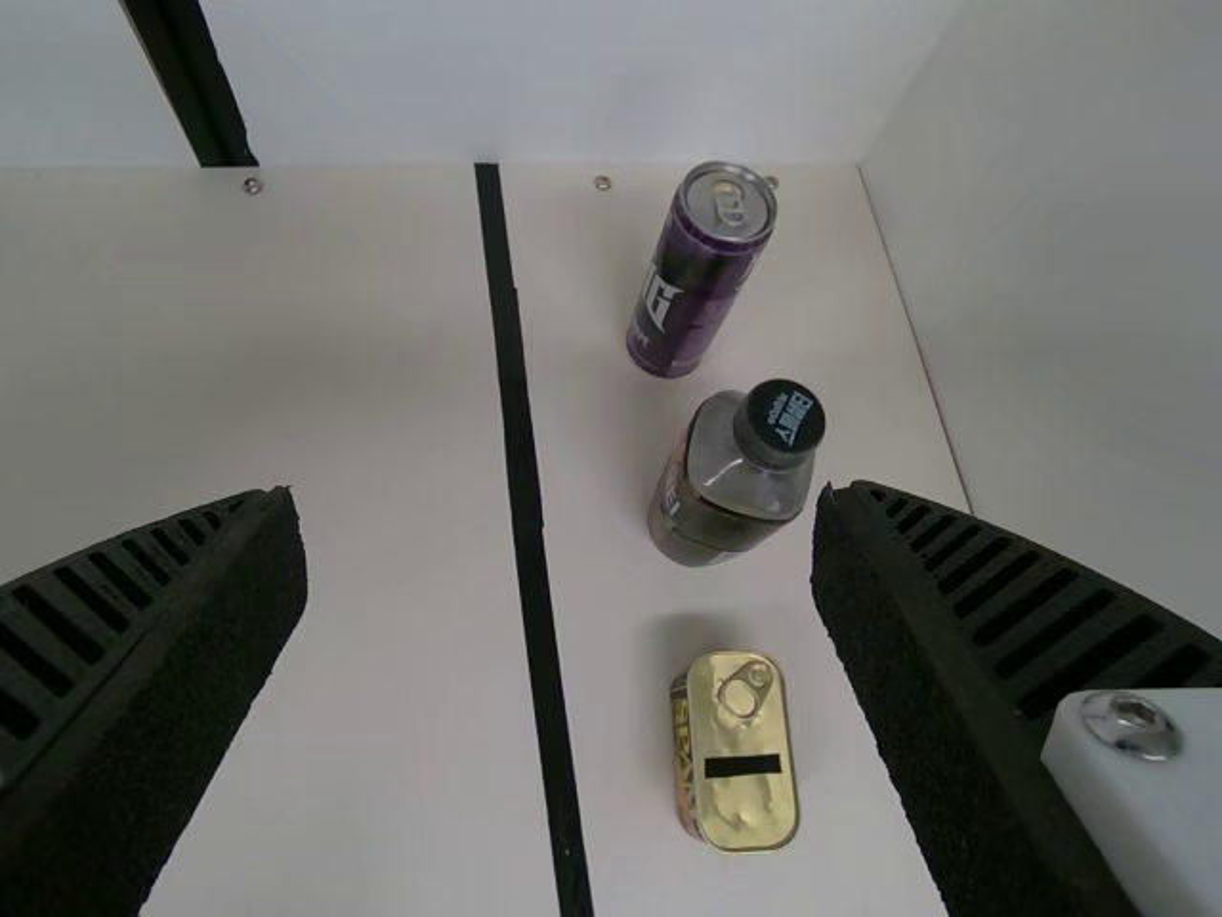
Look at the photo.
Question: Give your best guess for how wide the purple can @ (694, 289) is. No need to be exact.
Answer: I'd put it at 52 millimetres.

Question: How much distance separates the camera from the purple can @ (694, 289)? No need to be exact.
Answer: It's roughly 433 millimetres from the lens.

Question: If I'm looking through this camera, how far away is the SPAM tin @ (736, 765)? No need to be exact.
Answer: Approximately 397 millimetres.

